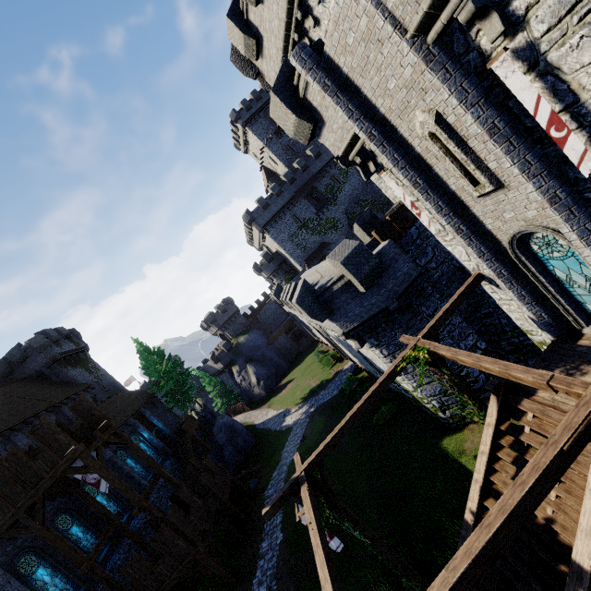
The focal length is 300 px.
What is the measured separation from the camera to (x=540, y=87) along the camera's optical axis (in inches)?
211

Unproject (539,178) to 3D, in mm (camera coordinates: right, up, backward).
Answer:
(5069, 2424, -6133)

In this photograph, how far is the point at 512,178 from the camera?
7.07 m

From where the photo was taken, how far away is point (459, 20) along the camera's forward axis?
518 cm

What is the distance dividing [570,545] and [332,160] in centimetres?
5039

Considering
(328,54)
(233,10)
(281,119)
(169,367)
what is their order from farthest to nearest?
(169,367)
(233,10)
(281,119)
(328,54)

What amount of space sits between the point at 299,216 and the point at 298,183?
5298mm

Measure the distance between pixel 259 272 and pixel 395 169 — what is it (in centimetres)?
4555

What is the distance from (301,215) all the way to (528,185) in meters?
43.5

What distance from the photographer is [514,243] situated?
335 inches

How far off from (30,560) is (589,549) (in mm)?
24423

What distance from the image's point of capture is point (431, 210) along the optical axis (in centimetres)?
922

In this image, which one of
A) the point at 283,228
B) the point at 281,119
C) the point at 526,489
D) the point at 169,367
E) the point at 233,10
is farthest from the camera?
the point at 283,228

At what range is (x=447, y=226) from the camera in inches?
365

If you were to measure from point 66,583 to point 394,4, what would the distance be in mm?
28086

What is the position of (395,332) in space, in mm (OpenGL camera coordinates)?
(5083, -1897, -14992)

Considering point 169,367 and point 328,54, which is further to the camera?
point 169,367

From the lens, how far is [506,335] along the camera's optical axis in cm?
1473

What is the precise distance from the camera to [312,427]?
2878 centimetres

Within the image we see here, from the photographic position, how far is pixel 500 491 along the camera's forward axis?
8.75m

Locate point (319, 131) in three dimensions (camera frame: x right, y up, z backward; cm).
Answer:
(85, 588, -1061)

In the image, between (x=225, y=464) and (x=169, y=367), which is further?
(x=169, y=367)

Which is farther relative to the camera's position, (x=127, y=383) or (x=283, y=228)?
(x=127, y=383)
